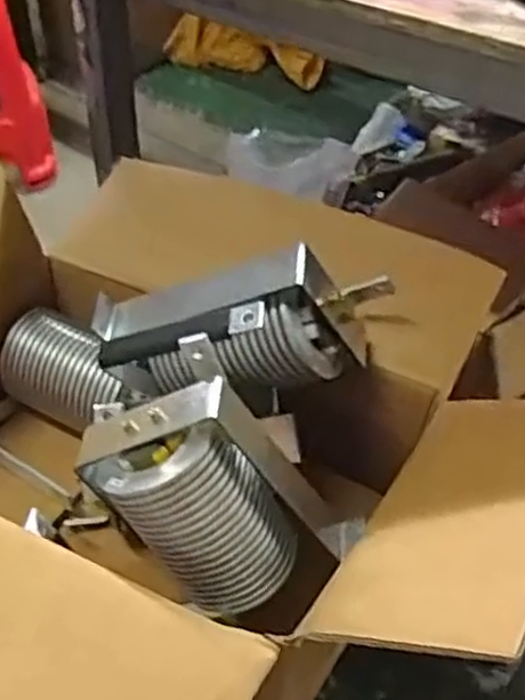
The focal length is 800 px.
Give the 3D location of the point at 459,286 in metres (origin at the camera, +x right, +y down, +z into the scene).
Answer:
(0.166, -0.050, 0.727)

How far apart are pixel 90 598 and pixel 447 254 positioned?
440 mm

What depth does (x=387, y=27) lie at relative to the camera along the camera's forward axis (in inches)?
24.84

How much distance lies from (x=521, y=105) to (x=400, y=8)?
4.45 inches

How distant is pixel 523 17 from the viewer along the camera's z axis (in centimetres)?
60.7

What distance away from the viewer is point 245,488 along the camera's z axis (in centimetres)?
56.2

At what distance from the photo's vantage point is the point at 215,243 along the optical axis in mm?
758

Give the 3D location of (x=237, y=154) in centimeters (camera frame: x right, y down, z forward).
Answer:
(-3.5, -23.8, 106.0)

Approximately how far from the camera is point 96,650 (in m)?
0.46

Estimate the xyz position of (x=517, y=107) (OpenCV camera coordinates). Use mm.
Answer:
(171, -160, 598)

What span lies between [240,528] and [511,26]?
1.274 ft

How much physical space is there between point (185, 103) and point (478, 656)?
205.6 cm

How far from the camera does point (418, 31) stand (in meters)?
0.62

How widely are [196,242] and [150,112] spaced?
1.41 meters

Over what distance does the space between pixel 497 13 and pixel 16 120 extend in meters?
1.45

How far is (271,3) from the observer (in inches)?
26.89

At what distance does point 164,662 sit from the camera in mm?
459

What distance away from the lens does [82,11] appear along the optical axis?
0.85 m
